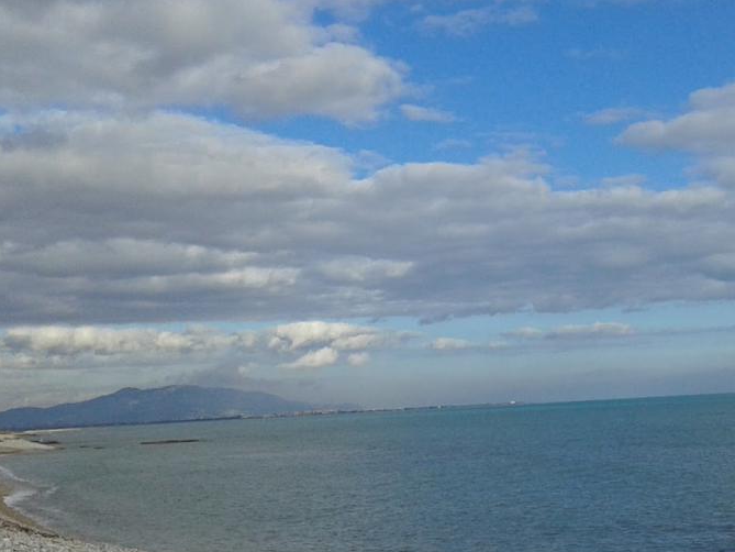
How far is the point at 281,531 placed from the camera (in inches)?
1808

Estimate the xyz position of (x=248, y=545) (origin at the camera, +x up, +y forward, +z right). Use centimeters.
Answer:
(-1194, 4164, -510)

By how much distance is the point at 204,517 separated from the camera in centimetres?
5379

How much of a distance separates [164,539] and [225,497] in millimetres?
21290

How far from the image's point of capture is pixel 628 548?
35929 mm

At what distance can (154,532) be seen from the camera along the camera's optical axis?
47.5 metres

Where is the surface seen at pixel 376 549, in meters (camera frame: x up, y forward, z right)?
(-11.67, 39.43, 0.45)

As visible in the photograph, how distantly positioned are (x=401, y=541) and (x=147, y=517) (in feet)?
65.1

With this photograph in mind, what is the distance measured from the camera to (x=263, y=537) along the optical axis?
44.3m

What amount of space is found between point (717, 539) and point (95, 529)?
102 feet

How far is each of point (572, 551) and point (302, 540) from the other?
13.0 metres

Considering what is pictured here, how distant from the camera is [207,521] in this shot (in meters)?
51.5

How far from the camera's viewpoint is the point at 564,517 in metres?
46.0

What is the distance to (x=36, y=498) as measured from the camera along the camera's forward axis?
6895 centimetres

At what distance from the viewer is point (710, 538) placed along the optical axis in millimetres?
37213

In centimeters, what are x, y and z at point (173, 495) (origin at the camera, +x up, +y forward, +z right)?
(-1600, 6944, -1388)
